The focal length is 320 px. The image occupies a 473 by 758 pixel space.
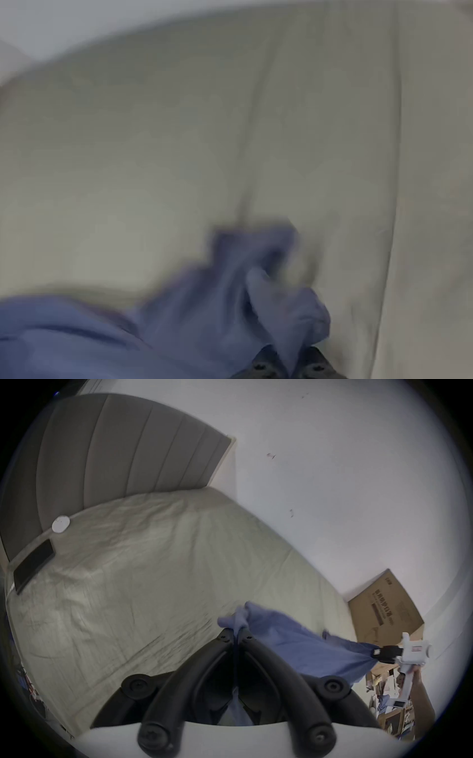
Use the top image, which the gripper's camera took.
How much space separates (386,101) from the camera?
384 millimetres

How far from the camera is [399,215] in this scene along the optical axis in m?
0.289

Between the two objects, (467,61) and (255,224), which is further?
(467,61)

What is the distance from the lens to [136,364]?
0.240m

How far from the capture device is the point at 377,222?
0.955 feet

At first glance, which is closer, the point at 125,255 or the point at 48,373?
the point at 48,373

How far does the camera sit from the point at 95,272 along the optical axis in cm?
33.9

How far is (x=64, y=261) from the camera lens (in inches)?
14.20

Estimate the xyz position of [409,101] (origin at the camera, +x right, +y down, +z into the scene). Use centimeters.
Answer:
(22.6, -12.2, 37.6)

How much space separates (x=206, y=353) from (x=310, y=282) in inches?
4.38

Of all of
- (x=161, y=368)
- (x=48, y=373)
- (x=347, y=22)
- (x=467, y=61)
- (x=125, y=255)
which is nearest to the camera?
(x=161, y=368)

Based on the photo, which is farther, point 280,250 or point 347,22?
point 347,22

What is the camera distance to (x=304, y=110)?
1.322 ft

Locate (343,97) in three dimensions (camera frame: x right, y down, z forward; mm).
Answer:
(140, -126, 404)

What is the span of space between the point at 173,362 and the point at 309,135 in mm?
286

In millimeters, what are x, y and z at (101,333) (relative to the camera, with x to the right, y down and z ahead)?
(-130, 129, 263)

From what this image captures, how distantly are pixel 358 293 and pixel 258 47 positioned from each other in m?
0.434

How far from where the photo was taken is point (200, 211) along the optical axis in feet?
1.143

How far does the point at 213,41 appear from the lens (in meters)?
0.573

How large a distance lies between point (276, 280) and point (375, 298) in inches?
3.59

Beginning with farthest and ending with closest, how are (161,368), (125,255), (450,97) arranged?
1. (450,97)
2. (125,255)
3. (161,368)

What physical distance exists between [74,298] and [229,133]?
0.273 meters

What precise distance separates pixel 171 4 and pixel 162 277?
67.0cm
